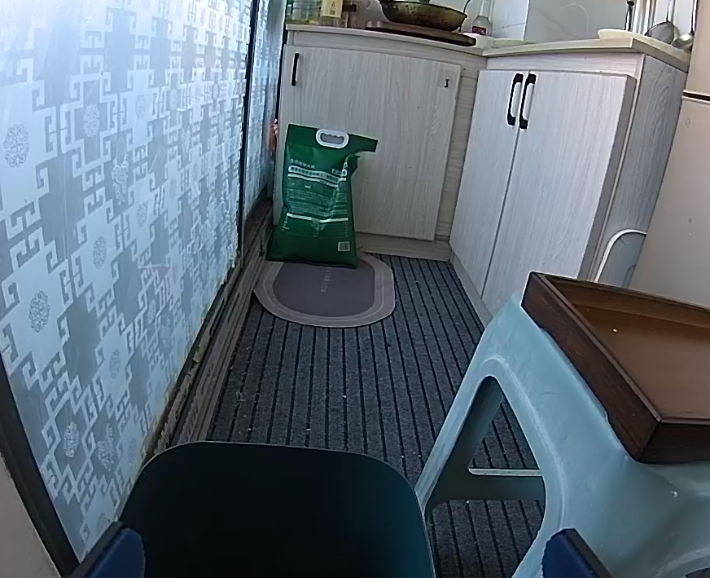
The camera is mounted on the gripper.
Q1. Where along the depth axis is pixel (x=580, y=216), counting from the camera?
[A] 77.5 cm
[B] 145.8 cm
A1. [A] 77.5 cm

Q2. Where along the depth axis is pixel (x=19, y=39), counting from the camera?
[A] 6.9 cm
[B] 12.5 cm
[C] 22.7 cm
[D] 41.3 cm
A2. [C] 22.7 cm

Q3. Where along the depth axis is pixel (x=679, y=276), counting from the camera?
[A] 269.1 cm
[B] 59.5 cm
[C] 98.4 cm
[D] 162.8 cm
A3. [B] 59.5 cm

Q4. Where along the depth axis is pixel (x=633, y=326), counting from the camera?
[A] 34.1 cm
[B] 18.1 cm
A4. [A] 34.1 cm

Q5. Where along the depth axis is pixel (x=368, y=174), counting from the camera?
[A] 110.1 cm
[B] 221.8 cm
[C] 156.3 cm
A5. [C] 156.3 cm

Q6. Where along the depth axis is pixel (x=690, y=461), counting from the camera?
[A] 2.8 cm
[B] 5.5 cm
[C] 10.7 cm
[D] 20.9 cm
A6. [D] 20.9 cm

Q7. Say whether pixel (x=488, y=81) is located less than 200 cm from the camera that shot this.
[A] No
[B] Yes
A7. [B] Yes

